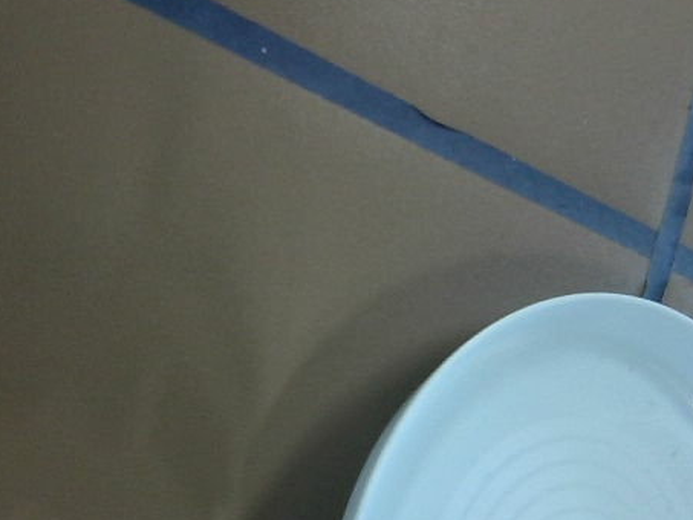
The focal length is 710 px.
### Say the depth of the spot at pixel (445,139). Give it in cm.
~20.5 cm

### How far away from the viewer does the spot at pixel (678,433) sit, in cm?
~23.4 cm

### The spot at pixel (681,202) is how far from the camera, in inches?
~9.6 in

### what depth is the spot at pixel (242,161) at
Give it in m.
~0.179 m

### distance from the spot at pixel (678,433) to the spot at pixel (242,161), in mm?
~165 mm

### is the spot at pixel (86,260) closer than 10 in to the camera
yes

